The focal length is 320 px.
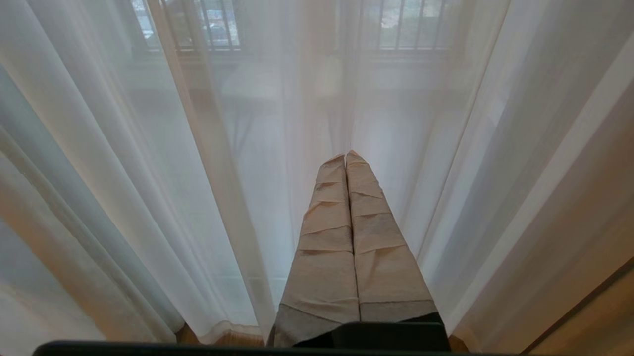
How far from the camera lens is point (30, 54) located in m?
0.573

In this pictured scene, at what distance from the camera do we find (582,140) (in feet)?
1.739

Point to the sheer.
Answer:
(148,173)

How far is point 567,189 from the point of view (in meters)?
0.591

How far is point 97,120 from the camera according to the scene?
62.1 cm

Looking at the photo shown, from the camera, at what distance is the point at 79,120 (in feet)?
2.009

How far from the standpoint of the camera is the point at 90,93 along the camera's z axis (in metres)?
0.588

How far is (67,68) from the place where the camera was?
0.578m
